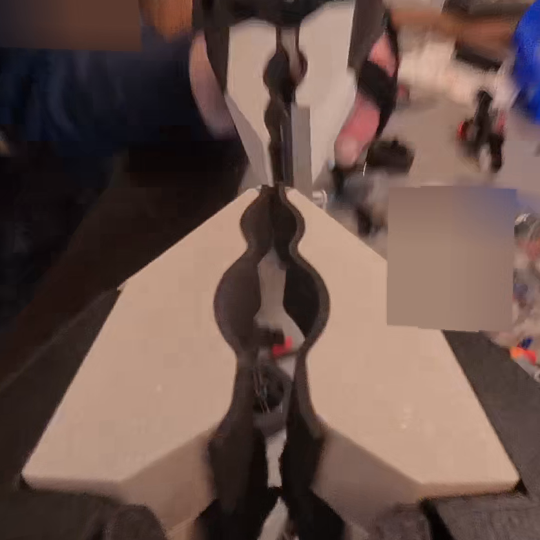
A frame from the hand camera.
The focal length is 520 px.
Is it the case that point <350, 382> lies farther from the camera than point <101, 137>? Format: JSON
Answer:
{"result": false}
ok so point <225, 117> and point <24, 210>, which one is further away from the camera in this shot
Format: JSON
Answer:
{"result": "point <24, 210>"}
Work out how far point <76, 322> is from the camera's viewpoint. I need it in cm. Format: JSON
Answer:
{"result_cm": 8.8}
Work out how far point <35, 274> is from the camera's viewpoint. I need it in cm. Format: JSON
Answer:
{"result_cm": 45.7}
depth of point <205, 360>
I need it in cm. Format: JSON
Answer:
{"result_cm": 8.1}
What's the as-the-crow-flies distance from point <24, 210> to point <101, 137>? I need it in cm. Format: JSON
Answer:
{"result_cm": 10.0}
